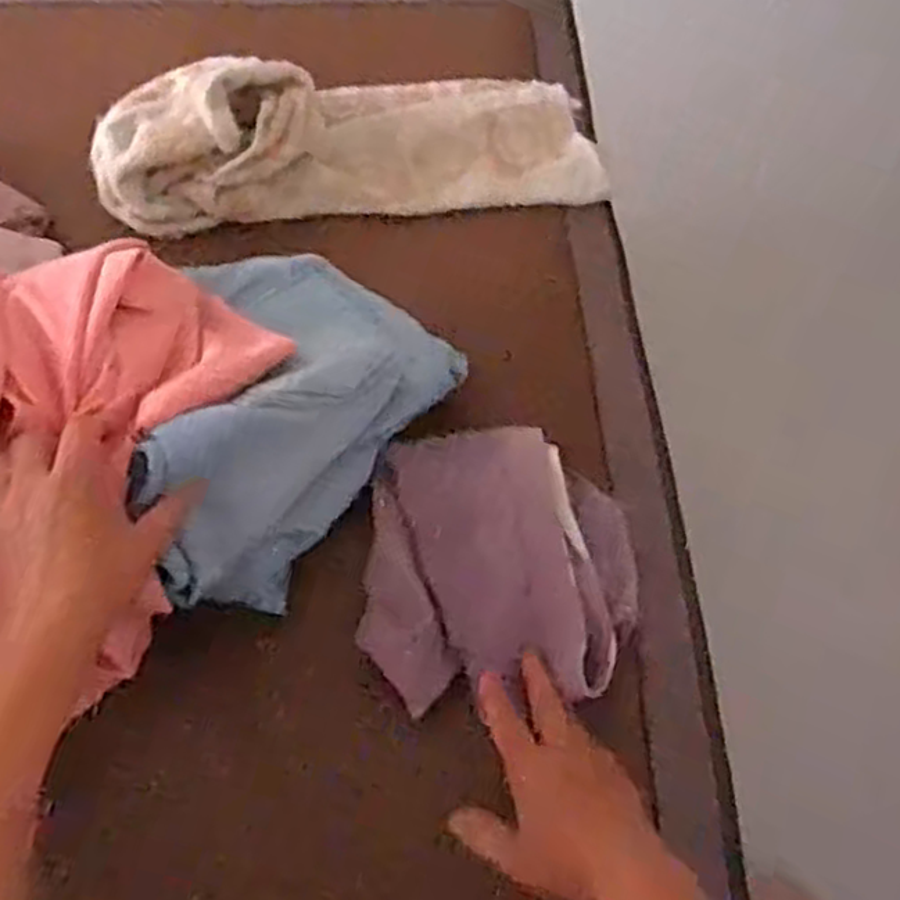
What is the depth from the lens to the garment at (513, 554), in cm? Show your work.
Opposite edges: (422, 438), (420, 718)
Real size parallel to the image plane ≈ 17.6 cm
Size in pixels = √((422 - 420)² + (718 - 438)²) = 280 px
Focal length ≈ 960 px
Distance from the camera = focal length · real size / size in pixels = 960 · 17.6 / 280 = 60.3 cm
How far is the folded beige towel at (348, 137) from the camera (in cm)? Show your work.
Opposite edges: (87, 157), (578, 117)
Real size parallel to the image plane ≈ 39.6 cm
Size in pixels = √((578 - 87)² + (157 - 117)²) = 493 px
Distance from the camera = focal length · real size / size in pixels = 960 · 39.6 / 493 = 77.1 cm
